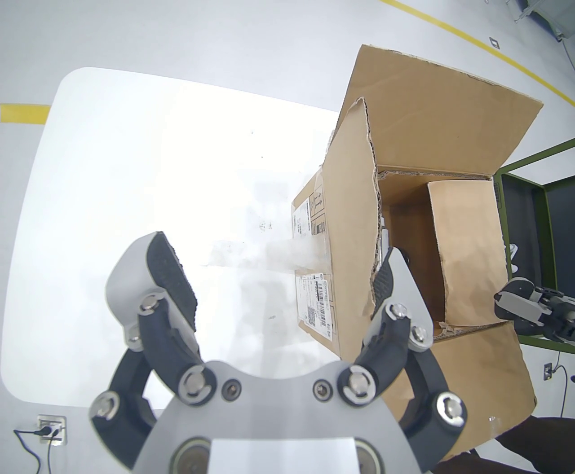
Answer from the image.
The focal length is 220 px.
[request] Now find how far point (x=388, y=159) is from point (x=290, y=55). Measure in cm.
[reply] Best guess: 131.9 centimetres.
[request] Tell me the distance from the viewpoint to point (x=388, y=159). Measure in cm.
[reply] 28.6 centimetres or so.
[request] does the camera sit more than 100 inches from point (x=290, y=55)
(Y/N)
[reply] N
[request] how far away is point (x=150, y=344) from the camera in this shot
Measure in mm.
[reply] About 67 millimetres.
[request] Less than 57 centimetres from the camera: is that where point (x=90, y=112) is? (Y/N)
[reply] Y
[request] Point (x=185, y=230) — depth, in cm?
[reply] It's roughly 37.1 centimetres from the lens.
